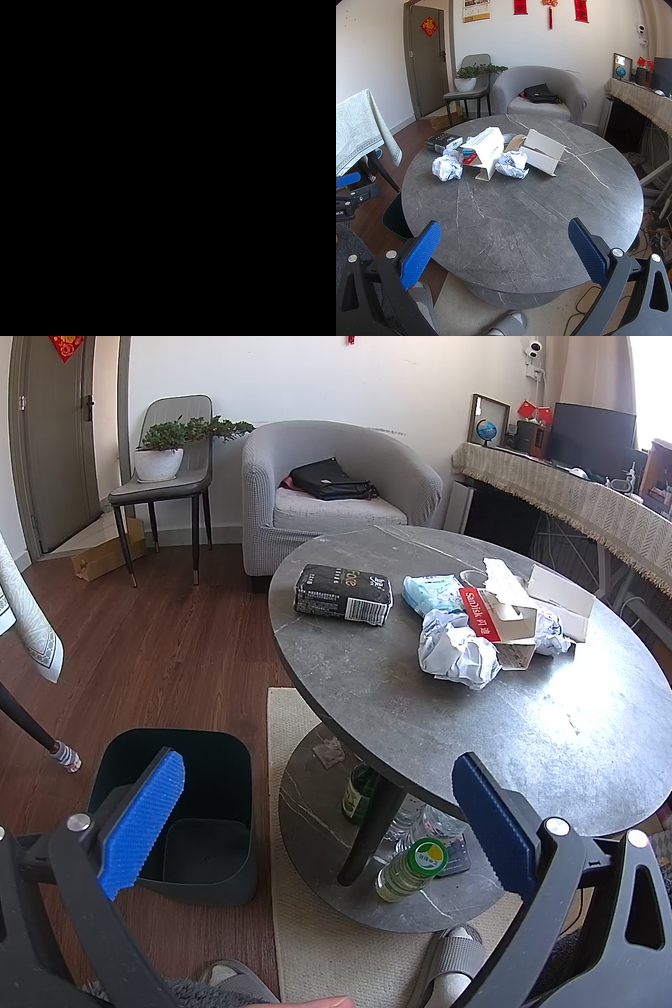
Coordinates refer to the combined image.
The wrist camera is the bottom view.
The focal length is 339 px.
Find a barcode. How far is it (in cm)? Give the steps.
Pixel: (368, 610)
Endpoints: (346, 607), (385, 615)
Apparent size = sqrt((385 - 346)**2 + (615 - 607)**2) = 40 px
Physical size ~ 3.0 cm
Depth = focal length * physical size / apparent size = 339 * 3.0 / 40 = 25.4 cm
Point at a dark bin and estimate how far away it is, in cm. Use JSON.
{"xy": [186, 821], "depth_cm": 59.4}
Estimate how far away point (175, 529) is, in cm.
162.0
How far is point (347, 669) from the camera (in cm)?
21.9
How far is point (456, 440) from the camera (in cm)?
141.5
